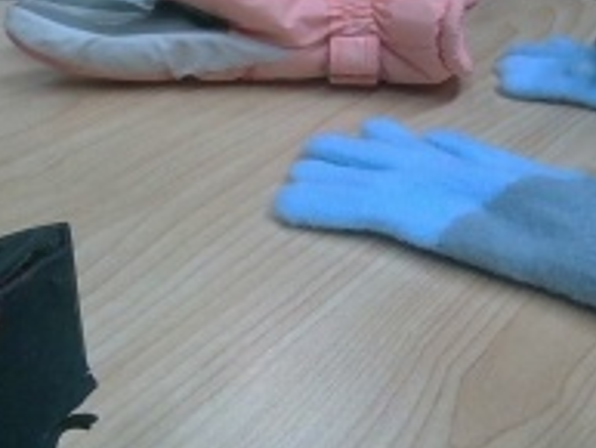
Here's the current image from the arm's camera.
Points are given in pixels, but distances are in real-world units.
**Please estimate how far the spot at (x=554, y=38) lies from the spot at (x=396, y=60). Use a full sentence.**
Between the spot at (x=554, y=38) and the spot at (x=396, y=60), the distance is 13.3 centimetres.

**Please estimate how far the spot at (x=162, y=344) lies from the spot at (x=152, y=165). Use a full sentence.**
Between the spot at (x=162, y=344) and the spot at (x=152, y=165), the distance is 9.5 centimetres.

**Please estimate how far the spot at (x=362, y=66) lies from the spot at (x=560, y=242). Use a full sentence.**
Between the spot at (x=362, y=66) and the spot at (x=560, y=242), the distance is 13.5 centimetres.

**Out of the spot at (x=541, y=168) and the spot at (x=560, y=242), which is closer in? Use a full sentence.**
Between the spot at (x=541, y=168) and the spot at (x=560, y=242), the one closer to the camera is the spot at (x=560, y=242).

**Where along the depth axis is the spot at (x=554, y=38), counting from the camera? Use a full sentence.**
Looking through the camera, the spot at (x=554, y=38) is about 37.1 centimetres away.

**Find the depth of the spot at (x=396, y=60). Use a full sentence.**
The camera is separated from the spot at (x=396, y=60) by 29.1 centimetres.

